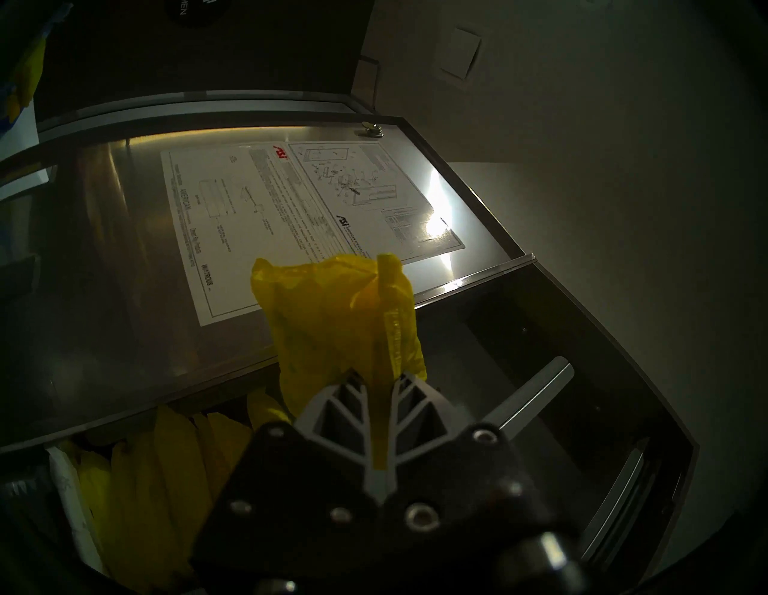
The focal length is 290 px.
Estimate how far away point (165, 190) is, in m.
0.236
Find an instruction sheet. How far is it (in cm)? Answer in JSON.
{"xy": [283, 203], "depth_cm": 27.6}
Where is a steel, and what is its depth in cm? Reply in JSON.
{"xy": [537, 393], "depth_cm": 24.1}
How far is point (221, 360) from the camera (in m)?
0.180
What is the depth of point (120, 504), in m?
0.113
